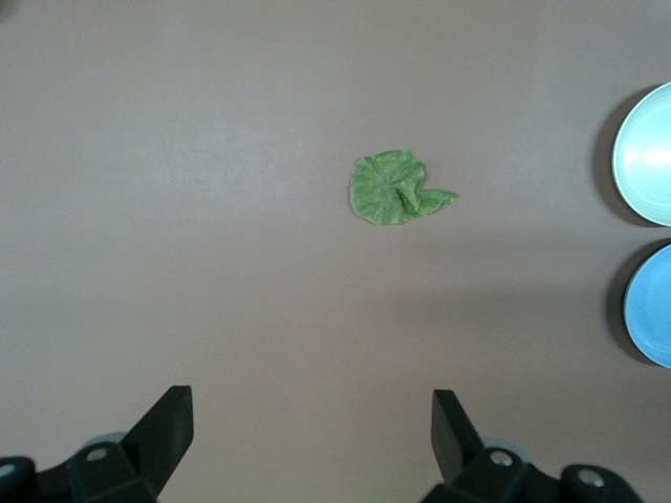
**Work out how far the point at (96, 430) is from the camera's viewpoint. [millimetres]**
The camera is 652 mm from the point at (96, 430).

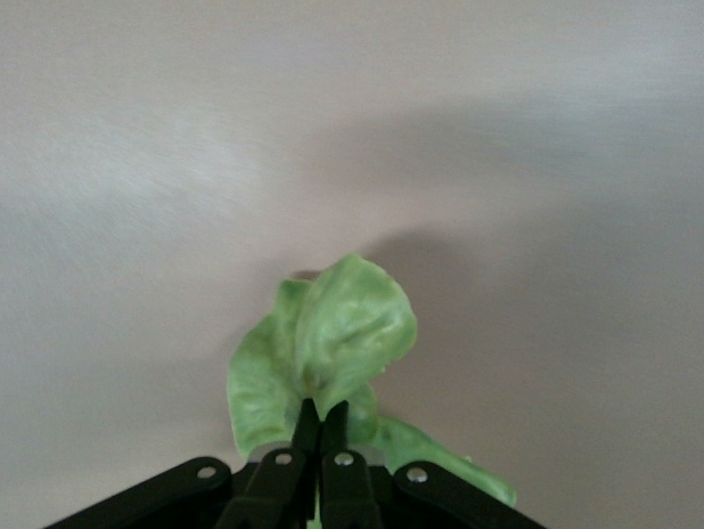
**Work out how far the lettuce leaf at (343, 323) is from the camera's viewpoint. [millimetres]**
The camera is 153 mm from the lettuce leaf at (343, 323).

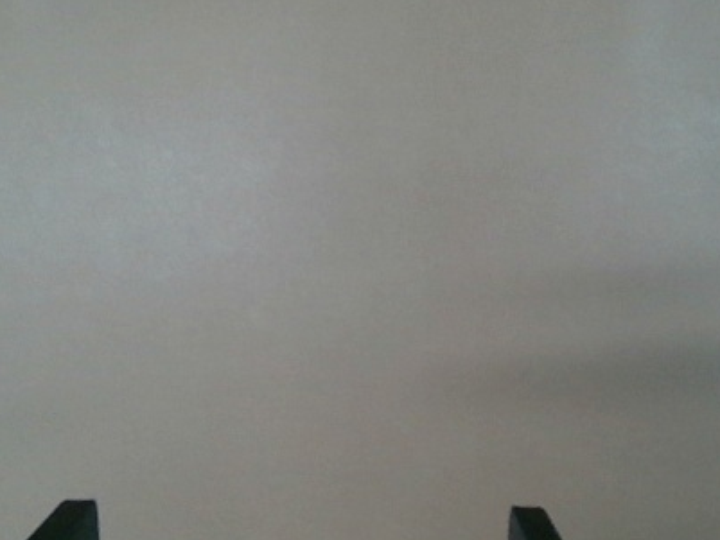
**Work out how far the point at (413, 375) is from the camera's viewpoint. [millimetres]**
The camera is 598 mm from the point at (413, 375).

